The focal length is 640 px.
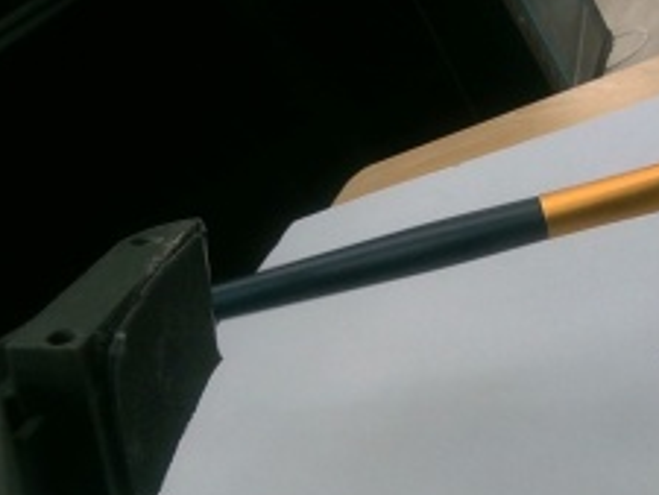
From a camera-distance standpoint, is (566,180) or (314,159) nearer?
(566,180)

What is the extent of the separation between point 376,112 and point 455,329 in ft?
4.124

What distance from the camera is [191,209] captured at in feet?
4.469

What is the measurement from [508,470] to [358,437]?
0.310 ft

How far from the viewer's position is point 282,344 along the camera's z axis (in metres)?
0.449

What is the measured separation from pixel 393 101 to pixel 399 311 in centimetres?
117.6

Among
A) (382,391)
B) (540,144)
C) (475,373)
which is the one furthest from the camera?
(540,144)

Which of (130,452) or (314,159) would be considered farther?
(314,159)

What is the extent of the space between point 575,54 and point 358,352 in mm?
1654

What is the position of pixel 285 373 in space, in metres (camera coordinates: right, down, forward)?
(-0.027, 0.081, 0.414)

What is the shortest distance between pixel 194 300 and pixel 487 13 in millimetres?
1458

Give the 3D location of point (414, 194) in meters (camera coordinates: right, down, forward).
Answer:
(0.066, -0.040, 0.489)

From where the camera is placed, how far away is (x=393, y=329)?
0.369 m

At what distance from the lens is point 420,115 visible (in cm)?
148.8

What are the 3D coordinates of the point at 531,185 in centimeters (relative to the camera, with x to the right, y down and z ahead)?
(12.7, -3.9, 38.9)

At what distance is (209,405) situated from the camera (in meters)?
0.450

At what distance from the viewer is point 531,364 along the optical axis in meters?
0.275

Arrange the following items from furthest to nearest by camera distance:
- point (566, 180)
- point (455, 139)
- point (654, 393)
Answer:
point (455, 139)
point (566, 180)
point (654, 393)

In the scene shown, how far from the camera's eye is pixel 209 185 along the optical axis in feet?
4.591

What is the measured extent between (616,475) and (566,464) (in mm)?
20

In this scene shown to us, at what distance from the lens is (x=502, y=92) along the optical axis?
4.787 ft

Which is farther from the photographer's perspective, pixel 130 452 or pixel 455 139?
pixel 455 139

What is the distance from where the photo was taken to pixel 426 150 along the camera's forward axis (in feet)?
1.965
